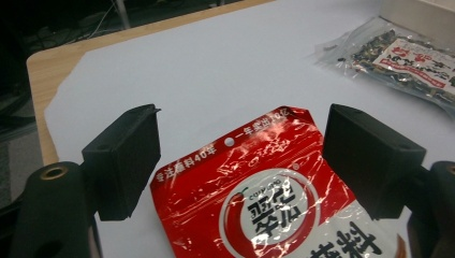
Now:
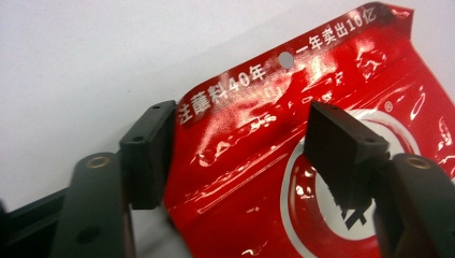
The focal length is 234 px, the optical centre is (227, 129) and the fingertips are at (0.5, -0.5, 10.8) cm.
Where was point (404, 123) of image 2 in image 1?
[307, 176]
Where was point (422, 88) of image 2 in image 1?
[319, 155]
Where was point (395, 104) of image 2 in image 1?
[301, 165]
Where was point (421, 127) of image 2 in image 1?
[318, 179]
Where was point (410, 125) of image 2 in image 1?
[311, 178]
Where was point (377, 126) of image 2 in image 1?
[287, 179]
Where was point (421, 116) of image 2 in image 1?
[319, 172]
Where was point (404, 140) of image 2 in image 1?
[306, 187]
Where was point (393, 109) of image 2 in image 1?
[299, 168]
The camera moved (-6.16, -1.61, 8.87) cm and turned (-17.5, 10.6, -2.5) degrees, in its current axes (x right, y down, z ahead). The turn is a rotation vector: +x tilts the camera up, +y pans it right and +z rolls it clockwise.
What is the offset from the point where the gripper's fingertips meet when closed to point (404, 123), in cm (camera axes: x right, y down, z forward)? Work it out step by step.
Same point in image 1: (307, 176)
Lens distortion: small
Corrected for the turn = (307, 176) rotated by (17.5, -10.6, 2.5) degrees = (259, 106)
Parallax in x = 259 - 404 = -145 px
Pixels from centre = 259 - 227 = 32 px
Depth = (focal length * move right - pixels from centre * move ahead) / parallax = (234 * (-6.16) - 32 * 8.87) / (-145) = (-1441.44 - 283.84) / (-145) = -1725.28 / (-145) = 11.9 cm
Right of the camera = (x - centre x) * depth / focal length = (404 - 227) * 11.9 / 234 = 9.0 cm
Down from the camera = (y - centre y) * depth / focal length = (123 - 129) * 11.9 / 234 = -0.3 cm
Offset = (right, down, depth) - fingertips = (9.0, -0.3, 11.9) - (0.5, -0.5, 10.8) = (8.5, 0.2, 1.1) cm
Between the fingers? no
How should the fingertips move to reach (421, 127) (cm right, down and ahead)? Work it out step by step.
Same point in image 1: (318, 179)
Lens distortion: small
Corrected for the turn = (318, 179) rotated by (17.5, -10.6, 2.5) degrees = (269, 109)
Parallax in x = 269 - 421 = -152 px
Pixels from centre = 269 - 227 = 42 px
Depth = (focal length * move right - pixels from centre * move ahead) / parallax = (234 * (-6.16) - 42 * 8.87) / (-152) = (-1441.44 - 372.54) / (-152) = -1813.98 / (-152) = 11.9 cm
Right of the camera = (x - centre x) * depth / focal length = (421 - 227) * 11.9 / 234 = 9.9 cm
Down from the camera = (y - centre y) * depth / focal length = (127 - 129) * 11.9 / 234 = -0.1 cm
Offset = (right, down, depth) - fingertips = (9.9, -0.1, 11.9) - (0.5, -0.5, 10.8) = (9.4, 0.4, 1.1) cm
Between the fingers? no
